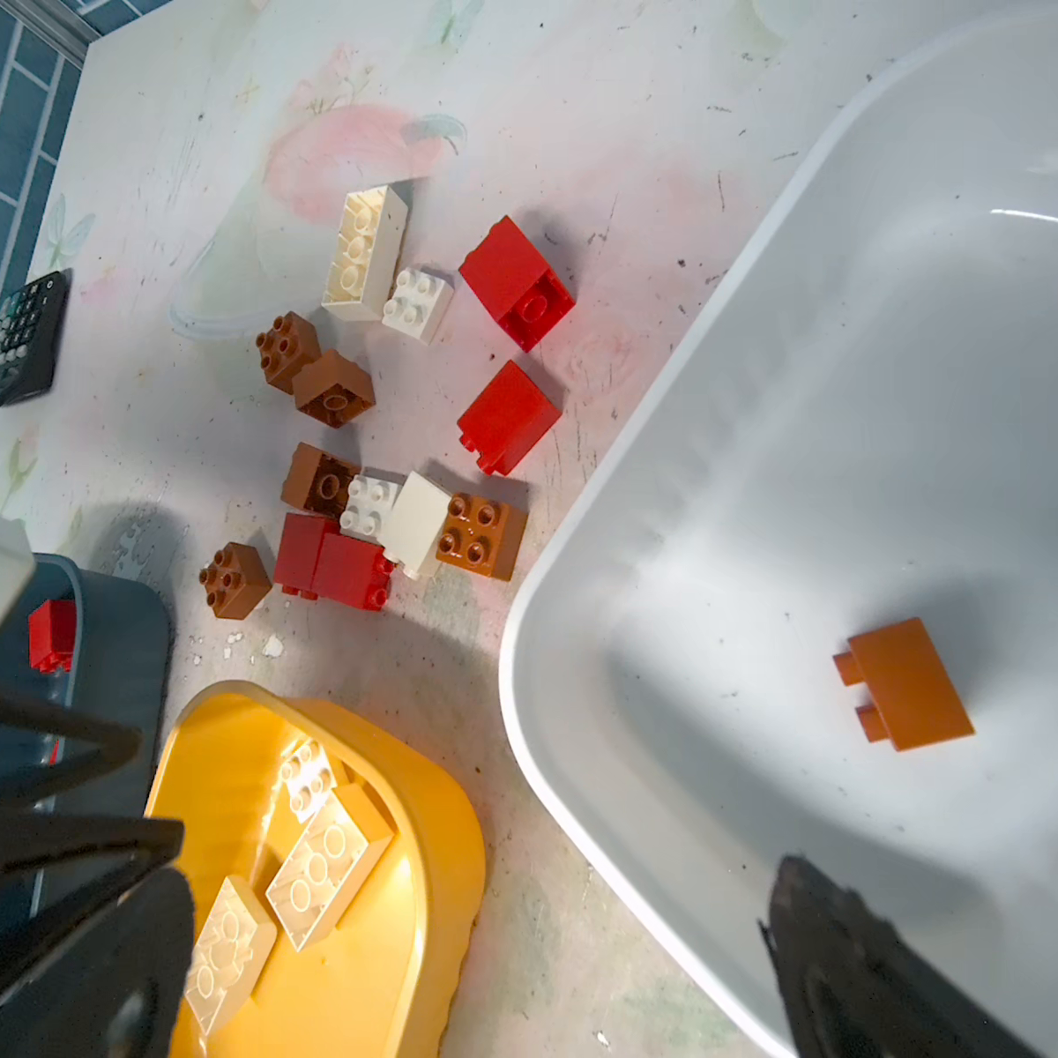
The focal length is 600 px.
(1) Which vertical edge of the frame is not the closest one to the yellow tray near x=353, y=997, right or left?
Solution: Right.
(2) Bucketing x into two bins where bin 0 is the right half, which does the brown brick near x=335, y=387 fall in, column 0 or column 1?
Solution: Column 1.
